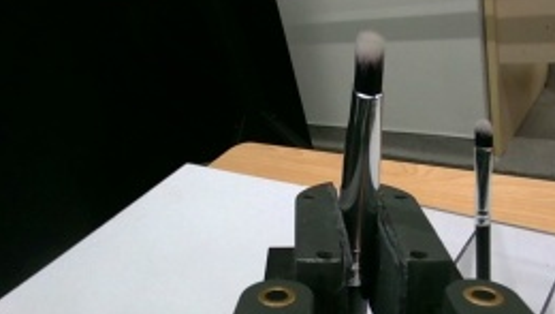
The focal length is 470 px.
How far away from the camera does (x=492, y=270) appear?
234 millimetres

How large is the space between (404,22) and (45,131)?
3.524ft

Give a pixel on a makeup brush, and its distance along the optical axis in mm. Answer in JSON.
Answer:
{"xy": [363, 139], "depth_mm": 89}

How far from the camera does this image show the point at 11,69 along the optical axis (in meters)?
1.192

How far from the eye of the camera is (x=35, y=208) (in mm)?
1250

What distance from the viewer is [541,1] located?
1203mm

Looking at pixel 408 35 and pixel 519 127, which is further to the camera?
pixel 519 127

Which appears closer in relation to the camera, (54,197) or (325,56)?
(54,197)

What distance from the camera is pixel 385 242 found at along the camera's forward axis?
84mm

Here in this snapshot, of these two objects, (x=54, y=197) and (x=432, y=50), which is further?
(x=432, y=50)

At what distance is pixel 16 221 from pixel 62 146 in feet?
0.738

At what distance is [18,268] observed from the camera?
124.0 centimetres

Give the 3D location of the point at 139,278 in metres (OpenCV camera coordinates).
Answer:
(-0.132, 0.118, 0.448)

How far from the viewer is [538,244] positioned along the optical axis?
0.715ft

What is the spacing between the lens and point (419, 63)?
58.59 inches

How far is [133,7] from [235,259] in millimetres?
1190

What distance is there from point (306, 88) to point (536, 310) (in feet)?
5.446

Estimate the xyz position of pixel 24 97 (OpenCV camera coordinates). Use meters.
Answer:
(-0.627, -0.146, 1.214)
